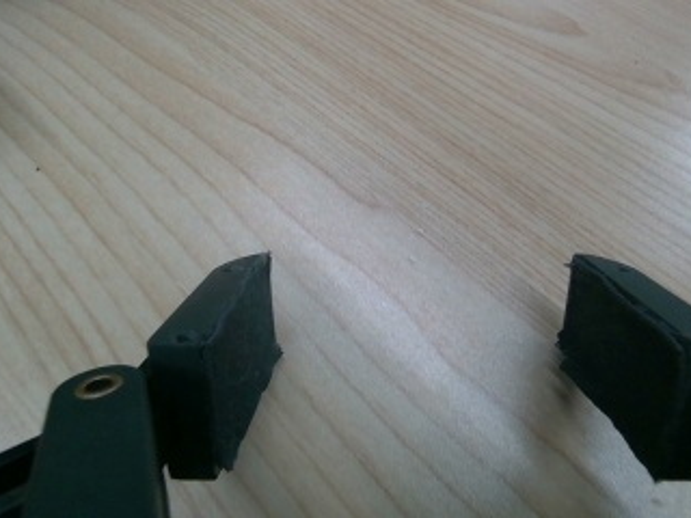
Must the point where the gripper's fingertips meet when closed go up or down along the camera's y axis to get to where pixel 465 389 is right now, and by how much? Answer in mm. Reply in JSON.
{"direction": "down", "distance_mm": 22}

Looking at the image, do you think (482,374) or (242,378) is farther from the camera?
(482,374)

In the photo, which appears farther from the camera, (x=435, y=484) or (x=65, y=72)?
(x=65, y=72)

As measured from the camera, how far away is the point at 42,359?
0.109 metres

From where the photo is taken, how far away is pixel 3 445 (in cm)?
10.2

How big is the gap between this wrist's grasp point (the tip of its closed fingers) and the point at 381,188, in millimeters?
29

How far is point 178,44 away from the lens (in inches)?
6.02

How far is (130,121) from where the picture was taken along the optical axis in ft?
0.457

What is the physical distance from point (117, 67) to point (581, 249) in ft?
0.476

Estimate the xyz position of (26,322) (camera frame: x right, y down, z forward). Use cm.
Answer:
(-7.3, 1.5, 11.3)

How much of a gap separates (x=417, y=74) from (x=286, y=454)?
0.365 ft

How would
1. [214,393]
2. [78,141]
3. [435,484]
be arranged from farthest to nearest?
[78,141] > [435,484] > [214,393]

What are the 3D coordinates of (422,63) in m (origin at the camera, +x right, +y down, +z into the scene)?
(0.024, -0.060, 0.143)

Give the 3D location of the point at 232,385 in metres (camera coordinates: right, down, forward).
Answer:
(-0.017, 0.019, 0.071)

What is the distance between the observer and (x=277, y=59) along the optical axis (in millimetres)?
147

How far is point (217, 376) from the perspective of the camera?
0.215 ft

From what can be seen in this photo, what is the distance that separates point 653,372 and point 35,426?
4.62 inches

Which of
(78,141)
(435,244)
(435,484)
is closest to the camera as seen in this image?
(435,484)

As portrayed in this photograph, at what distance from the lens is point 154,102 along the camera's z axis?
142 mm

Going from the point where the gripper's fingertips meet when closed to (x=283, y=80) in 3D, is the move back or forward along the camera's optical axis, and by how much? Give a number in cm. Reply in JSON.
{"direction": "forward", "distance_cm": 3.2}

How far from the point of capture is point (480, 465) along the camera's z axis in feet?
0.303

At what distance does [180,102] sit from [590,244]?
0.121m

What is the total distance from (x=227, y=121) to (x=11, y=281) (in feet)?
0.220

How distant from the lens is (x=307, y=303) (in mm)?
111

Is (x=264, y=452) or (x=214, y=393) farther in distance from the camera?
(x=264, y=452)

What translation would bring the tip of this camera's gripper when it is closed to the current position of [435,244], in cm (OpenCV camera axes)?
(0.5, -1.0, 0.4)

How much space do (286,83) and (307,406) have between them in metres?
0.095
